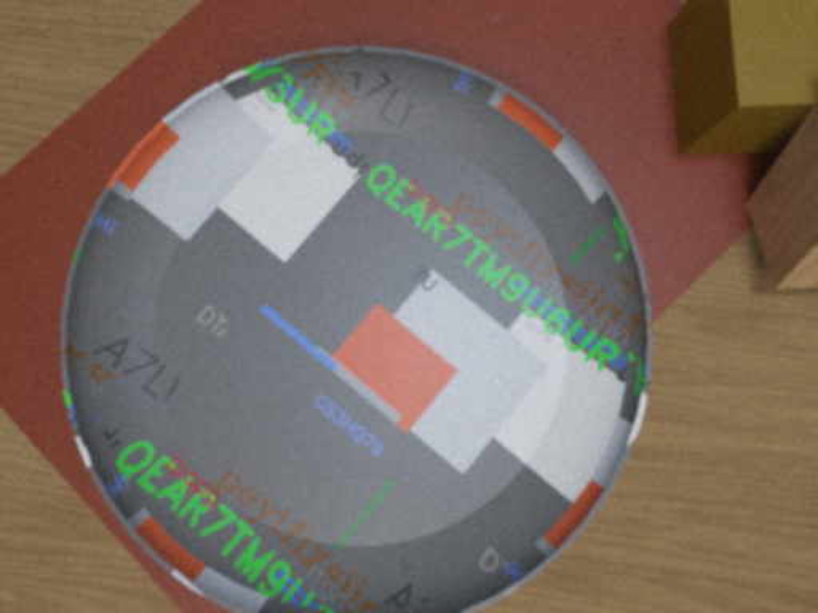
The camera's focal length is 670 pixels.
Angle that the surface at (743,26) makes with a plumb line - 90°
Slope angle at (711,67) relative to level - 90°
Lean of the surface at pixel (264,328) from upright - 90°
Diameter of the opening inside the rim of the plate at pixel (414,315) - 21.2 centimeters
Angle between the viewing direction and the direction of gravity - 6°
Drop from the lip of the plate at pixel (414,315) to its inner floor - 2.1 centimeters
